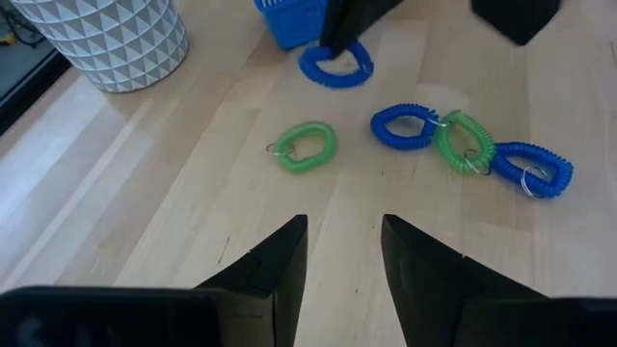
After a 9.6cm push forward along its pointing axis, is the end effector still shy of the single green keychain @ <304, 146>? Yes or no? Yes.
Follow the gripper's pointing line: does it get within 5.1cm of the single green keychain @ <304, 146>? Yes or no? Yes.
